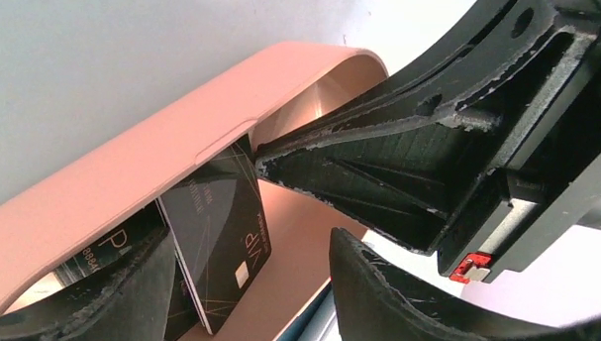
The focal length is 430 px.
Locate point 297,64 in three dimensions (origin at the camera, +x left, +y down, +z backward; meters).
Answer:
(0.002, -0.038, -0.156)

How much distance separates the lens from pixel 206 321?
16.9cm

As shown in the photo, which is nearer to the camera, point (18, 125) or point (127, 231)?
point (18, 125)

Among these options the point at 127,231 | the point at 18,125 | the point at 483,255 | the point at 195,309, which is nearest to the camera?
the point at 18,125

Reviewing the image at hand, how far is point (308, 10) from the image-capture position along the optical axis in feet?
0.657

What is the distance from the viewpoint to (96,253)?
127 mm

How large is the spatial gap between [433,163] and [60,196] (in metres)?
0.124

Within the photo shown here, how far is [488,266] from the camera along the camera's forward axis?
0.159 meters

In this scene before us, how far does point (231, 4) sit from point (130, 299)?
117mm

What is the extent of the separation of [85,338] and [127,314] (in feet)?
0.074

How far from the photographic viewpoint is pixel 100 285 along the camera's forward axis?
89mm

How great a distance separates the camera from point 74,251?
3.52 inches

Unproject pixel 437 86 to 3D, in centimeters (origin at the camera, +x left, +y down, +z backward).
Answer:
(-4.3, -2.6, -14.1)

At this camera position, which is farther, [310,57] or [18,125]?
[310,57]

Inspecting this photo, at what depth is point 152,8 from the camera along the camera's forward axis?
0.137 meters

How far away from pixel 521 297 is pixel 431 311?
749mm

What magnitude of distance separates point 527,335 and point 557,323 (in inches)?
30.87

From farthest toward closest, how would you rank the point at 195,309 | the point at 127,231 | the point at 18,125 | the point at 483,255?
the point at 195,309 > the point at 483,255 > the point at 127,231 > the point at 18,125

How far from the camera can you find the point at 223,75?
15.7cm

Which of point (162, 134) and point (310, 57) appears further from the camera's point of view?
point (310, 57)

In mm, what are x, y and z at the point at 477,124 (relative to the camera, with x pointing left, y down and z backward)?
(-53, -14, -135)

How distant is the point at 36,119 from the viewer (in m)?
0.115

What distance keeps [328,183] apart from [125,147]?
86 mm
